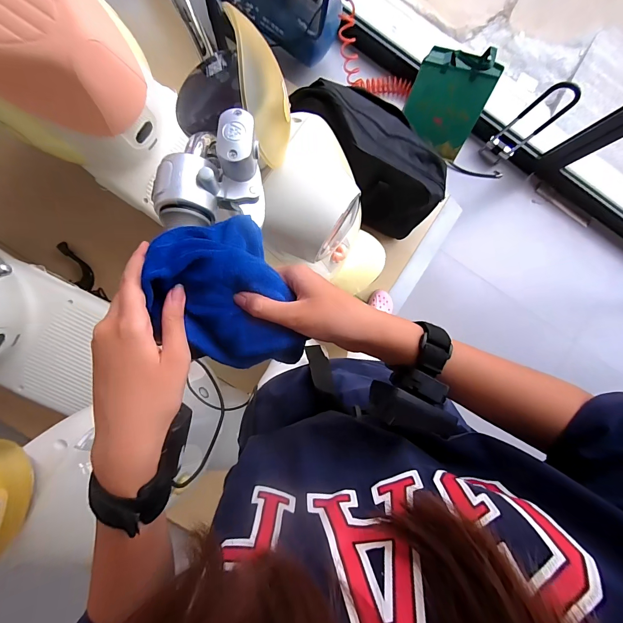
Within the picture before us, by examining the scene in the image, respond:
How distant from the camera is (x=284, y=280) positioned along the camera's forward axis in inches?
11.54

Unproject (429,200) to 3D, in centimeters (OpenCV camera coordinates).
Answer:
(39.5, -36.9, 109.2)

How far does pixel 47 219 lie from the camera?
1289 millimetres

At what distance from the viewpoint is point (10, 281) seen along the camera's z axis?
899 mm

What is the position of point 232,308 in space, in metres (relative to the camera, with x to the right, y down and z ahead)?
(-0.068, -0.003, 0.281)

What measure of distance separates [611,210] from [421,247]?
0.86 metres

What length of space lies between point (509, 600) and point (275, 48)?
5.468 ft

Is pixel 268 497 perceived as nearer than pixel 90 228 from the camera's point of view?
Yes

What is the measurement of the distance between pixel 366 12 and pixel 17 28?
123.9cm

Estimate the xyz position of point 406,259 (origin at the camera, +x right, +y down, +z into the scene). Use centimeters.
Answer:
(40.8, -22.3, 140.1)

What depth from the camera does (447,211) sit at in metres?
1.38

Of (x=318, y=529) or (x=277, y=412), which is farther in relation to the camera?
(x=277, y=412)

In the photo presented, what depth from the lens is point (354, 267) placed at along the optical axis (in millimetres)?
1068

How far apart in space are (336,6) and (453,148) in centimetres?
66.2

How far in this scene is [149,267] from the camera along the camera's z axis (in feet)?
0.83

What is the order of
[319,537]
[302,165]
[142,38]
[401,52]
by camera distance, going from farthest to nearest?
[142,38] → [401,52] → [302,165] → [319,537]

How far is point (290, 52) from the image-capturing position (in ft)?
4.22

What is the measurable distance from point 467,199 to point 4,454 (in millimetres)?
1844

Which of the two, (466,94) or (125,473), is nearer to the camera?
(125,473)

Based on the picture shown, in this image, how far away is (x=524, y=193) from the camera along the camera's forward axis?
1.53 meters

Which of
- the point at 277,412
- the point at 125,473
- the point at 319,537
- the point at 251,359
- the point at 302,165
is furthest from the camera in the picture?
the point at 302,165

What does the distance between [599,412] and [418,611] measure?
0.20 m

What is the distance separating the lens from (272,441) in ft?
1.04
